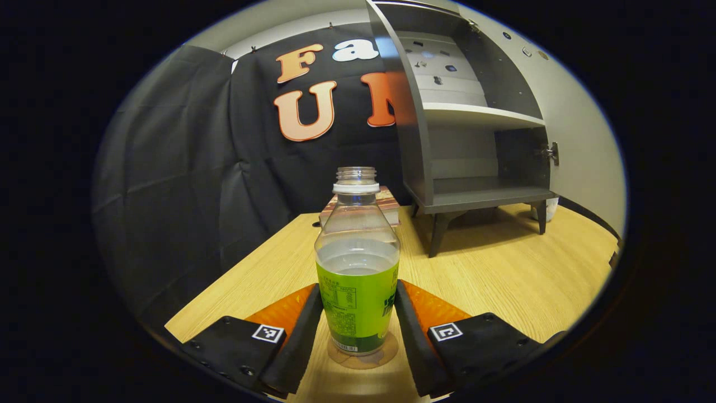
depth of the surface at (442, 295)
232 mm, roughly.
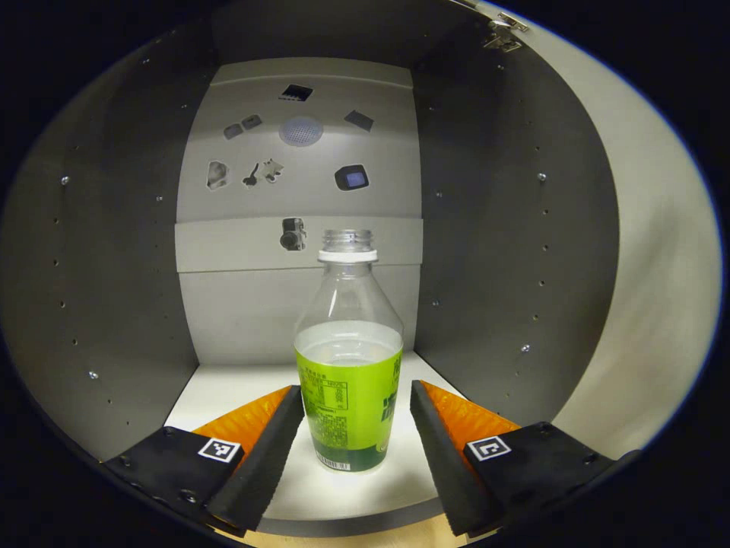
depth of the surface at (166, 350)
207 mm, roughly.
